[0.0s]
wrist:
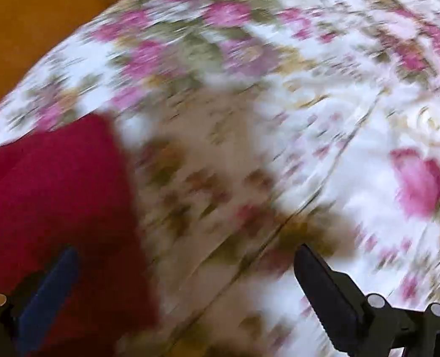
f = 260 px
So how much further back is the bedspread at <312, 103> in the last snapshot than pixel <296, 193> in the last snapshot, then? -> 1.0 inches
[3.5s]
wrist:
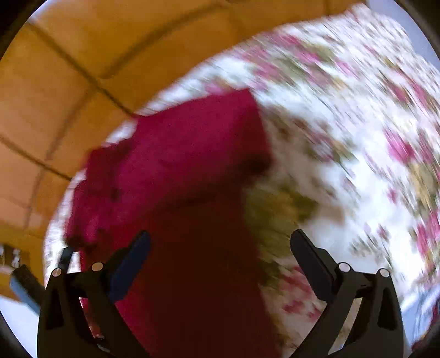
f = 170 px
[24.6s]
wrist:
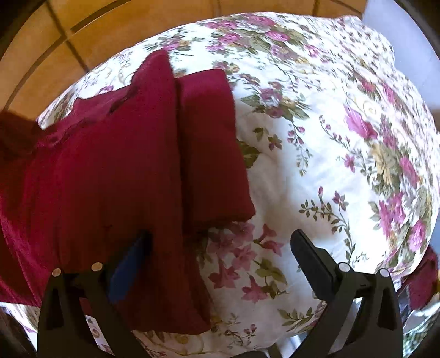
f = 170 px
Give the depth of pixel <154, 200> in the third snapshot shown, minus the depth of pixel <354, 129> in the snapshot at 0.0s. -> -2.8 inches
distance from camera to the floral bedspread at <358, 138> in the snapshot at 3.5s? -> 6.1 inches
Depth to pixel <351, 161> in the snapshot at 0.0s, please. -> 6.2 inches
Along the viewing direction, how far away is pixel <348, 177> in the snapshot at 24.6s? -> 5.1 inches
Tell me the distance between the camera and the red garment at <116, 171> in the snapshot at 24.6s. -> 3.8 inches
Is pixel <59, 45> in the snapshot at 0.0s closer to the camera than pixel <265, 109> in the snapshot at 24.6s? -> No
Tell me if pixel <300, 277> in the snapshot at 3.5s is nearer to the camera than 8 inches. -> Yes
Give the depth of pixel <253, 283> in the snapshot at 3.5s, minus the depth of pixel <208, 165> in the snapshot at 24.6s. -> 1.6 inches
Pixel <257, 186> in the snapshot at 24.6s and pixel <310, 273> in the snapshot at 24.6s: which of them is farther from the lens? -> Pixel <257, 186> in the snapshot at 24.6s
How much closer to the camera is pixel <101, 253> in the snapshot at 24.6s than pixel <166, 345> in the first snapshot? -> 1.3 inches
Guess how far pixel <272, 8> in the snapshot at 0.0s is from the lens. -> 9.1 inches
